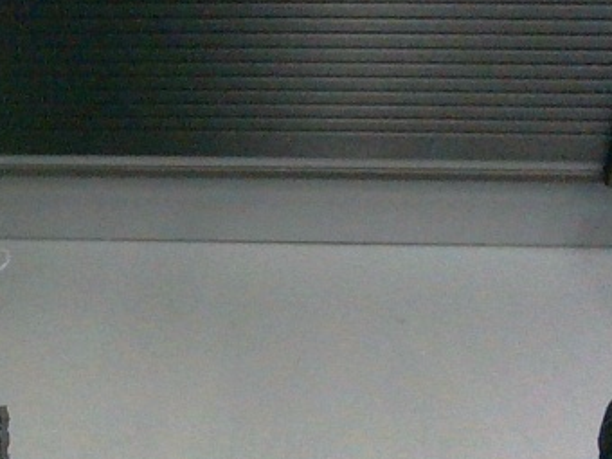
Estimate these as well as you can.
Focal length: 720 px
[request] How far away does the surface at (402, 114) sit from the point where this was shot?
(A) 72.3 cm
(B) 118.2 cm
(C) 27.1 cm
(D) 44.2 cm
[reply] B
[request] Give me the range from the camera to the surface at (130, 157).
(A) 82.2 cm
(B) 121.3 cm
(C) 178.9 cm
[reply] B
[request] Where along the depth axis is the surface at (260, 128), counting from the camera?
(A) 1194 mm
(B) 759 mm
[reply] A
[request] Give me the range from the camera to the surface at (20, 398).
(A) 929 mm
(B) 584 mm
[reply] A
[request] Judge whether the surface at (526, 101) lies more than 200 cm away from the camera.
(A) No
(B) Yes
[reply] A
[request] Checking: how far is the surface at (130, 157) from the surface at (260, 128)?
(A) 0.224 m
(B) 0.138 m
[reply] A
